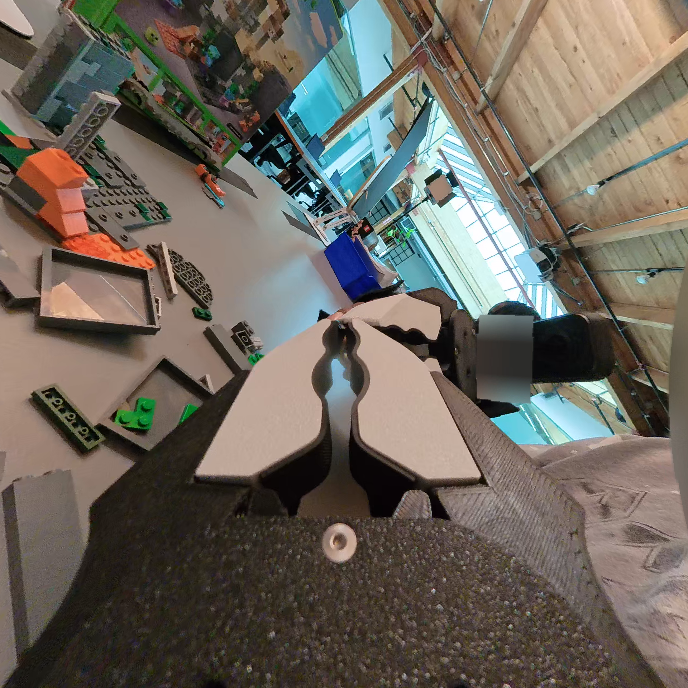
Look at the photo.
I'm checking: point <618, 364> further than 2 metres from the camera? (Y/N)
Y
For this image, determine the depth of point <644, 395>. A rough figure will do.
Point <644, 395> appears at a camera distance of 4.4 metres.
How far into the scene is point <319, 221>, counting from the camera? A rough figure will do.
The distance from the camera to point <319, 221> is 1.2 metres.
